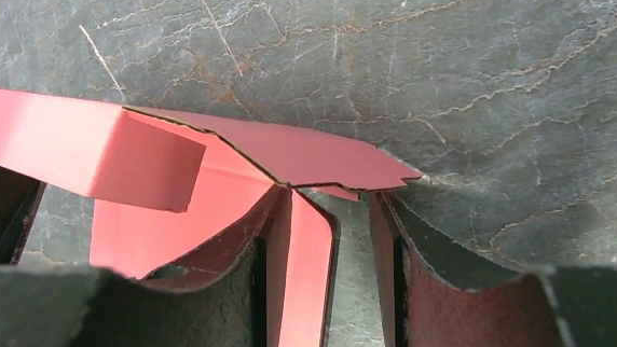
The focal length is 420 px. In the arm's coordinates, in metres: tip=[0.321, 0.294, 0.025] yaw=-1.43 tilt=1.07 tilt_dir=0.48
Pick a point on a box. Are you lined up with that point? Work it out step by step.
Box: pixel (133, 157)
Going straight down, the gripper lands at: (346, 192)
Offset right in the image ≈ -0.018 m
Offset up in the image ≈ 0.011 m
Image right, in the arm's axes = (cos(yaw), sin(yaw)) = (cos(-1.43), sin(-1.43)) = (0.140, -0.990)
Image up, in the arm's axes = (-sin(yaw), cos(yaw)) = (0.990, 0.140)
Move = offset right · image right + offset up · image up = -0.018 · (0.140, -0.990) + 0.011 · (0.990, 0.140) = (0.008, 0.019) m
Goal = tip + move = (0.321, 0.294) + (0.008, 0.019) = (0.329, 0.313) m
Length of the move = √(0.008² + 0.019²) = 0.021 m
Lined up (within 0.02 m)? 0.021 ≥ 0.02, so no
